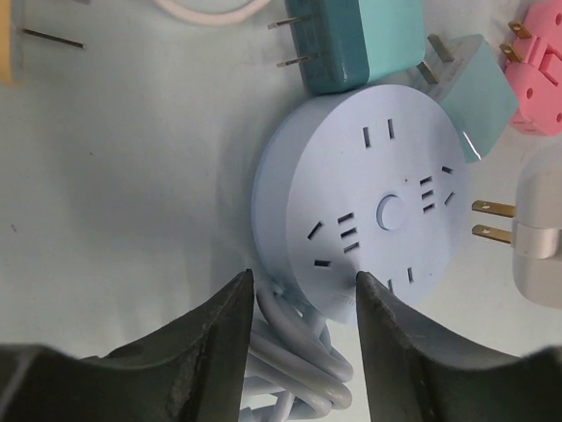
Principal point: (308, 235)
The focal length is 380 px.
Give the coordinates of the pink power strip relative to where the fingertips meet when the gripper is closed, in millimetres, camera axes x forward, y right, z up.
[56, 135, 116]
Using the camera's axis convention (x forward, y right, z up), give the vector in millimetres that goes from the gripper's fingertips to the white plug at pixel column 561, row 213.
[-26, 85, 25]
